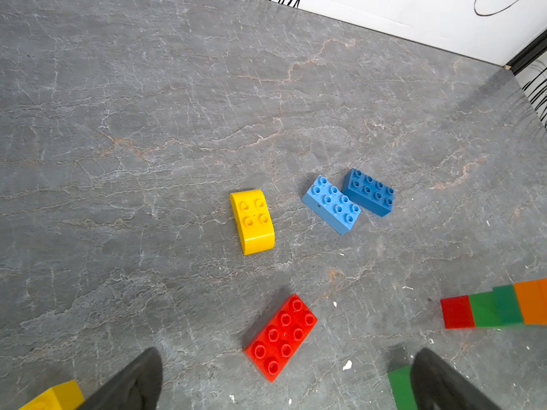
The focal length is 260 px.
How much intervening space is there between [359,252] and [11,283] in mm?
313

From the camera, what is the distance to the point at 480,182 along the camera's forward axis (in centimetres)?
41.9

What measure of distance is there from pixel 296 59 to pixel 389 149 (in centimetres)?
19.4

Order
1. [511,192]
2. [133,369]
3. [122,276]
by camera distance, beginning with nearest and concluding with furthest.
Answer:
1. [133,369]
2. [122,276]
3. [511,192]

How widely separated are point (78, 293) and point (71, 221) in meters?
0.059

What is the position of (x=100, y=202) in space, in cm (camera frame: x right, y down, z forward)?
(-15.6, -0.2, 24.5)

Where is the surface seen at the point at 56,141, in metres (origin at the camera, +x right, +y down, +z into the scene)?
(-0.202, -0.056, 0.256)

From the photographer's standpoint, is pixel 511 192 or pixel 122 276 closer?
pixel 122 276

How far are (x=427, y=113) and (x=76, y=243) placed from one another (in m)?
0.529

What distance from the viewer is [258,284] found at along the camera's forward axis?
0.254m

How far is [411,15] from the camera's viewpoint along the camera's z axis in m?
0.528

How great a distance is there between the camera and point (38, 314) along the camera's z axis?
0.203 meters

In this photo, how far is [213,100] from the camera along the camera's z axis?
1.074 feet

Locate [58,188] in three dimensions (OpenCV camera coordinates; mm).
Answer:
(-188, -14, 241)

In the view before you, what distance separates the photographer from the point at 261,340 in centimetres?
21.9

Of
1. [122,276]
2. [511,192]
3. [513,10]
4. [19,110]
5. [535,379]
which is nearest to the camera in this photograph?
[122,276]

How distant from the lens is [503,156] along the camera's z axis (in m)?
0.472

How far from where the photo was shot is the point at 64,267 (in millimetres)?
219

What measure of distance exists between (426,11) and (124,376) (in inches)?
28.10

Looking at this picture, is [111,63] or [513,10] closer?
[111,63]

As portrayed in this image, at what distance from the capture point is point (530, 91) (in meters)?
0.643

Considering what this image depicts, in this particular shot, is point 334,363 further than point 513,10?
No
